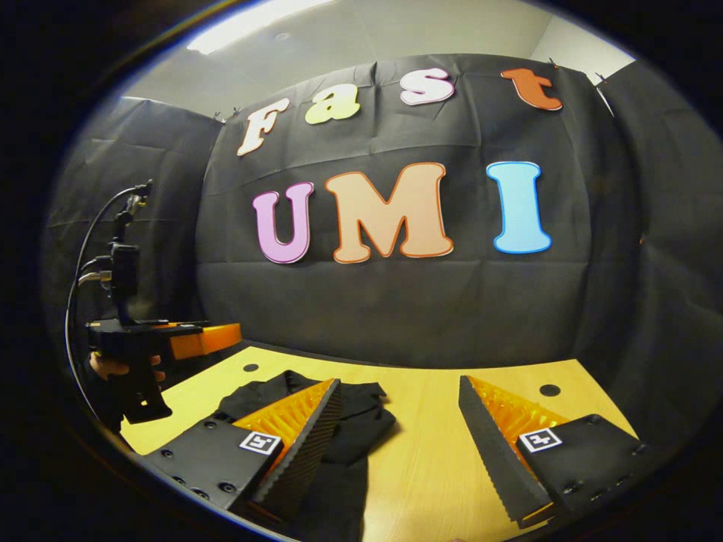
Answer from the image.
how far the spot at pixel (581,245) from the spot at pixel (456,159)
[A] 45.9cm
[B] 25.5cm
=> [A]
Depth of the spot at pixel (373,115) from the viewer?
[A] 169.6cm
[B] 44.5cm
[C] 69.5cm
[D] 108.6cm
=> [C]
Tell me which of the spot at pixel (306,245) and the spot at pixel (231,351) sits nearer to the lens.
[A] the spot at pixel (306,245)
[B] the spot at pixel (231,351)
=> [A]
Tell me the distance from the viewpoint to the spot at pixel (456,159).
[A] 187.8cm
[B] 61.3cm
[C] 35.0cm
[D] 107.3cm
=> [B]
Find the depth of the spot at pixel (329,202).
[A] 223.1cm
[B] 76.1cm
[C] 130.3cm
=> [B]
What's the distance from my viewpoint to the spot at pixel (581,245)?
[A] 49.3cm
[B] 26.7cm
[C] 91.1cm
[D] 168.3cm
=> [A]
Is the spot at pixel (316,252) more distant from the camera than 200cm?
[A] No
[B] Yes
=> [A]
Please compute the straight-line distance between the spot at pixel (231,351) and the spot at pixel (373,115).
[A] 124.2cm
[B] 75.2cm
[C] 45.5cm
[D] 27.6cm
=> [A]
